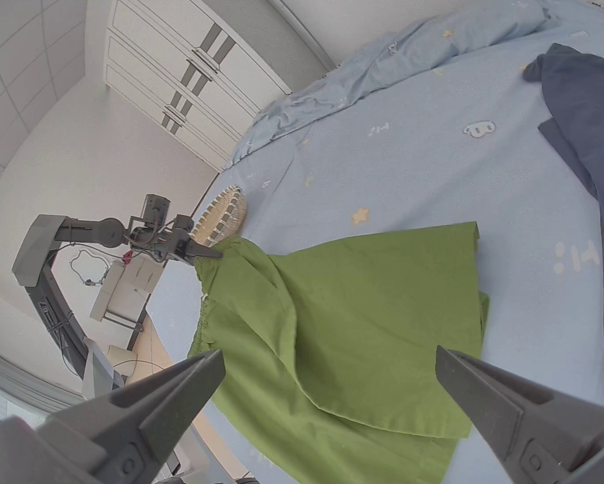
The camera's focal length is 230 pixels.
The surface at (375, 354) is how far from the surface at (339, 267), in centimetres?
approximately 11.5 centimetres
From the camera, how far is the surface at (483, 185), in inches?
approximately 9.2 inches
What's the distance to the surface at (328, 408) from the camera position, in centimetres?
approximately 21.2 centimetres
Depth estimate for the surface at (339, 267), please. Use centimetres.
approximately 29.3 centimetres
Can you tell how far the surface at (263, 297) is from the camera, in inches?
approximately 13.6 inches
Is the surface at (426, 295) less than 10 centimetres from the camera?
no
